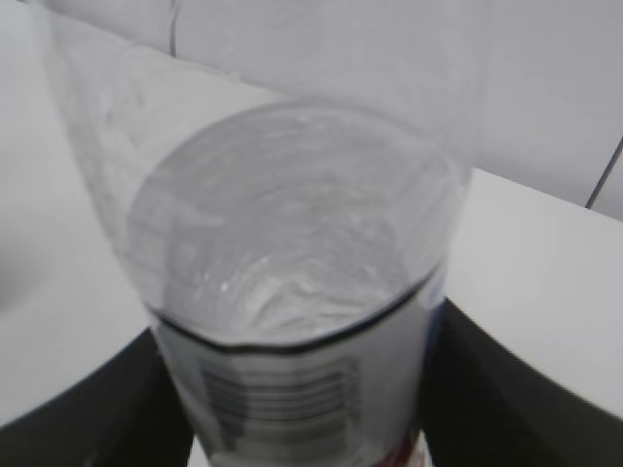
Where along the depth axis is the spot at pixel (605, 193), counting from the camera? 34.8 cm
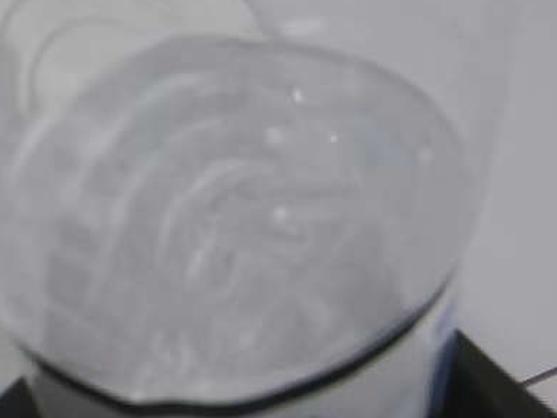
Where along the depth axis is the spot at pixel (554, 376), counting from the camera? 27.7 cm
